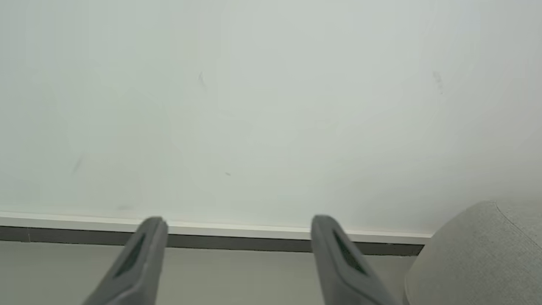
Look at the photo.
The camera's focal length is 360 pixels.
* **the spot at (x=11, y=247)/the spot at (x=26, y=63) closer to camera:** The spot at (x=26, y=63).
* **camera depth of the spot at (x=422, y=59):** 69 cm.
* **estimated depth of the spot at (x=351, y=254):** 9 cm.
